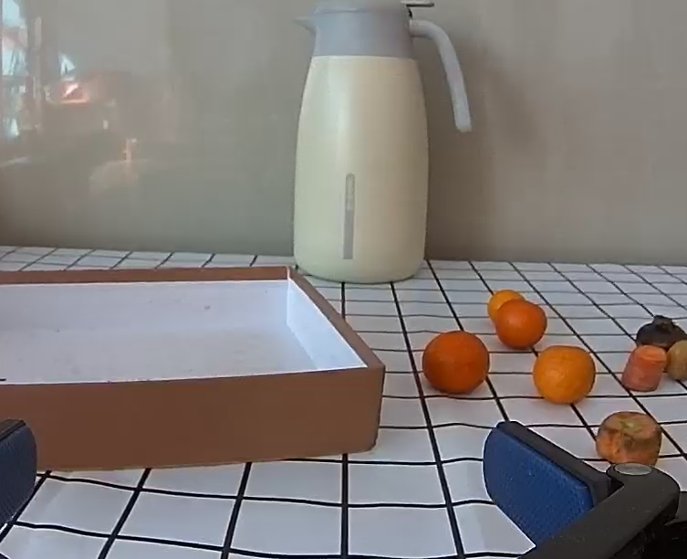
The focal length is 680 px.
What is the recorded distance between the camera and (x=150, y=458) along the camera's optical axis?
0.316 m

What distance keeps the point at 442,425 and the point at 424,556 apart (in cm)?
12.5

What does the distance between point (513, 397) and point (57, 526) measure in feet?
0.918

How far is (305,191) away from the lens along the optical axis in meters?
0.666

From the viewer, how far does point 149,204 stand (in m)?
0.791

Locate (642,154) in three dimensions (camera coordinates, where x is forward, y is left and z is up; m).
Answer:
(0.776, -0.372, 0.149)

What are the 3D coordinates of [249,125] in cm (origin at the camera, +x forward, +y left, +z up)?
(77.0, 10.7, 17.7)

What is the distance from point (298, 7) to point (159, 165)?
248mm

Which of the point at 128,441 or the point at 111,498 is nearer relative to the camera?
the point at 111,498

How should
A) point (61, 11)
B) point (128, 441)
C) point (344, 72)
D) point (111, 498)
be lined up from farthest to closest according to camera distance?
point (61, 11) > point (344, 72) > point (128, 441) > point (111, 498)

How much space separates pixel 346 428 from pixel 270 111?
1.674ft

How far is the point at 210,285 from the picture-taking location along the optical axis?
515 millimetres

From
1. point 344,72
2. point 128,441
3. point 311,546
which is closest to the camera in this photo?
point 311,546

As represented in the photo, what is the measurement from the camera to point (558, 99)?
0.762 m

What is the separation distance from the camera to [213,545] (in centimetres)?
26.2

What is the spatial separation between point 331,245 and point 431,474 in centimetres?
35.8

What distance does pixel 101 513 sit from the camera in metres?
0.275

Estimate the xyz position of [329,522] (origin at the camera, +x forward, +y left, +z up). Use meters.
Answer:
(0.285, 0.004, -0.105)

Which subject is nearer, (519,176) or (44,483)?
(44,483)

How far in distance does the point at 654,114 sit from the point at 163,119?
598 millimetres

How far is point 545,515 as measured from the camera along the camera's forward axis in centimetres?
11.1

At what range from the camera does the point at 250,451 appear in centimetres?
33.0

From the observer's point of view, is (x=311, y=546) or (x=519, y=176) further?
(x=519, y=176)
